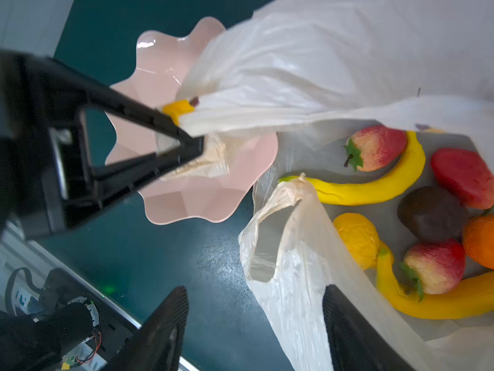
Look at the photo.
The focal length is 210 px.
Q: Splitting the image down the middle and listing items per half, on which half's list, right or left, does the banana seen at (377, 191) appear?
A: Right.
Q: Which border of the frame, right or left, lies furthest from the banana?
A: Left.
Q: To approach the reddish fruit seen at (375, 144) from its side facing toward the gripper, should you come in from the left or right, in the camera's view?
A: Left.
